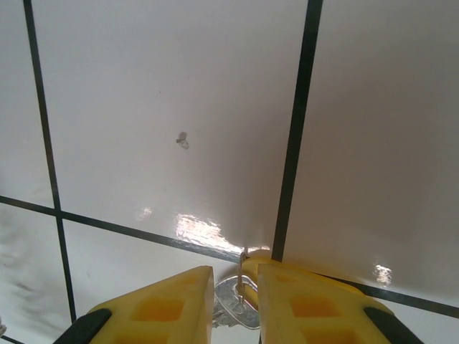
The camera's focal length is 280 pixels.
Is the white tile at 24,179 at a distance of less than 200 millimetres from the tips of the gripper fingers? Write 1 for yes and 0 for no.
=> 1
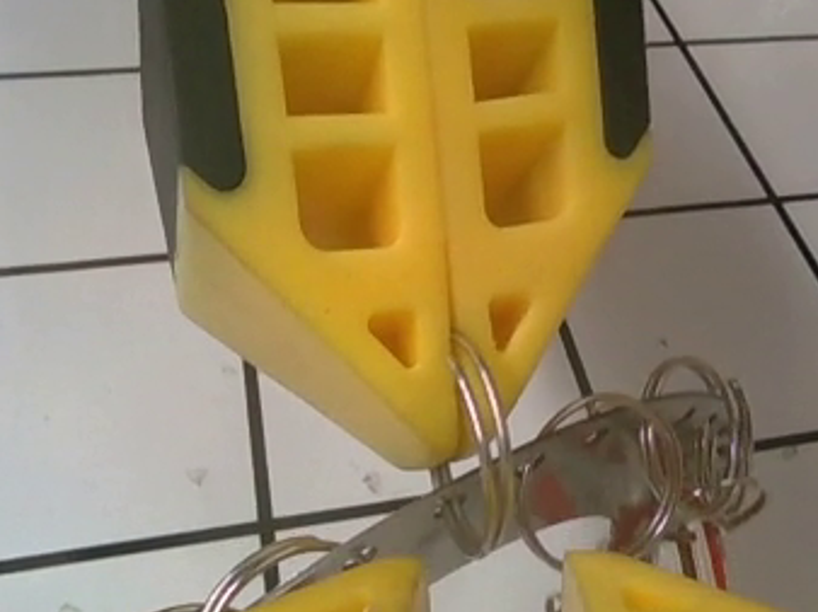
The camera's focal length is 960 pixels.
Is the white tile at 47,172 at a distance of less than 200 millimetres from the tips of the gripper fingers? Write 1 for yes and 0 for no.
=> 0
